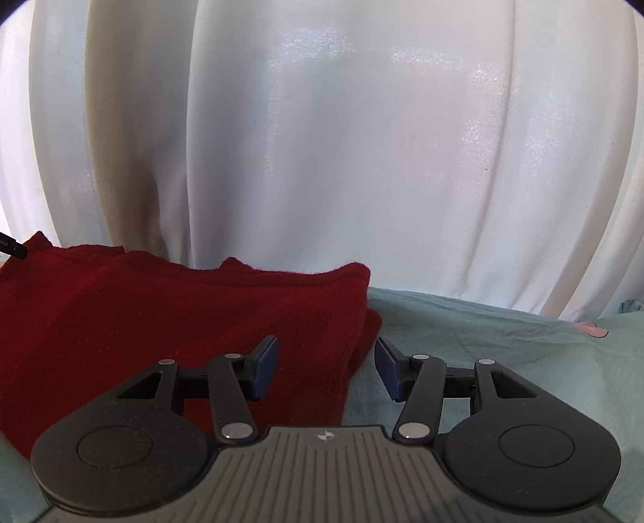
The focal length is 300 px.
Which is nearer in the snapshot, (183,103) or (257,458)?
(257,458)

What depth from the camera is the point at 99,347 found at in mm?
179

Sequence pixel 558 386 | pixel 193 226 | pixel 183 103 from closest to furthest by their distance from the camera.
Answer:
1. pixel 558 386
2. pixel 183 103
3. pixel 193 226

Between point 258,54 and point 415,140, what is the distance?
0.537 ft

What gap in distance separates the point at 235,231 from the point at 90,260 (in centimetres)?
21.0

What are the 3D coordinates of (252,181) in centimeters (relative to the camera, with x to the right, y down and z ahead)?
(-7.5, -9.0, 29.1)

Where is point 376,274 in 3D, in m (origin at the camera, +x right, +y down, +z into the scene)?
(0.058, 0.007, 0.334)

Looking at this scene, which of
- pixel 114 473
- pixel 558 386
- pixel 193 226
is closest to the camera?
pixel 114 473

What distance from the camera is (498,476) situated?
3.7 cm

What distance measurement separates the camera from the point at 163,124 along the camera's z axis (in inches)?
10.21

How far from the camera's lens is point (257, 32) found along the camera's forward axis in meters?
0.198

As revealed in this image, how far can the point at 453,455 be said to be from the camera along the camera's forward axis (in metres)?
0.045

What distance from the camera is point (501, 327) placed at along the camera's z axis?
0.260 metres

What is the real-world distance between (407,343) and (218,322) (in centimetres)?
16.0

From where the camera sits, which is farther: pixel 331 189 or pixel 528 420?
pixel 331 189

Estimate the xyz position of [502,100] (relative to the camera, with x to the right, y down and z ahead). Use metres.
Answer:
(0.162, -0.154, 0.204)

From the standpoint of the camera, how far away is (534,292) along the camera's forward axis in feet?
1.024

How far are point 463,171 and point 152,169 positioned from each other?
1.111 feet

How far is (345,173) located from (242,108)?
0.119 meters

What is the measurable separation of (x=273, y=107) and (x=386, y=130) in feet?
0.346

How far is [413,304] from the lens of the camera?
289 mm

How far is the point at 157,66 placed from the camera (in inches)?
8.40

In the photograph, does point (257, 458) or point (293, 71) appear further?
point (293, 71)
